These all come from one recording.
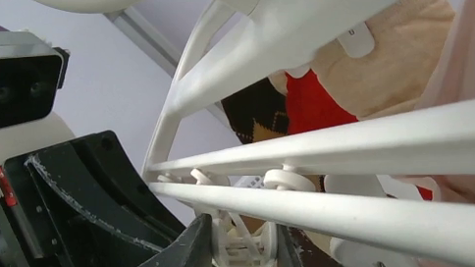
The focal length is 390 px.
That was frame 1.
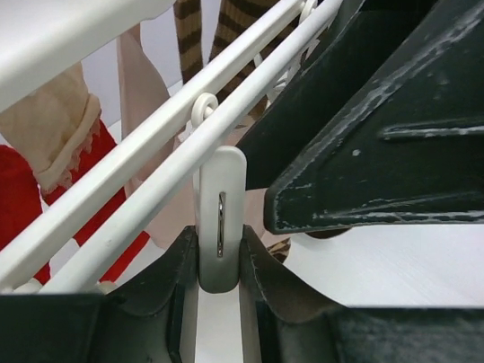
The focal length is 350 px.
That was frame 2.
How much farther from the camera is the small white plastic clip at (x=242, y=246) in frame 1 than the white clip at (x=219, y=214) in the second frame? 0.02 meters
